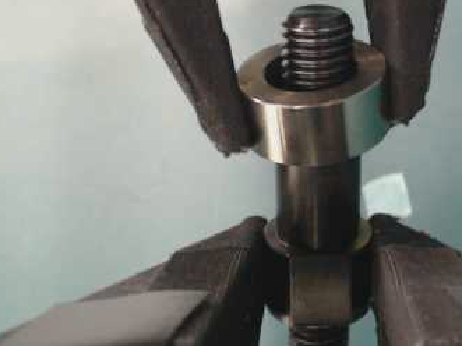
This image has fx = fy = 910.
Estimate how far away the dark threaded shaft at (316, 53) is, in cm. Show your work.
True size: about 1.2 cm
Edges: (314, 4), (319, 88)
Size in pixels = sqrt((319 - 314)^2 + (88 - 4)^2) = 84 px
Depth = focal length * true size / size in pixels = 910 * 1.2 / 84 = 13.0 cm
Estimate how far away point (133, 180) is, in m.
0.254
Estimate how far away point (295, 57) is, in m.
0.132
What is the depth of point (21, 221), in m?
0.255
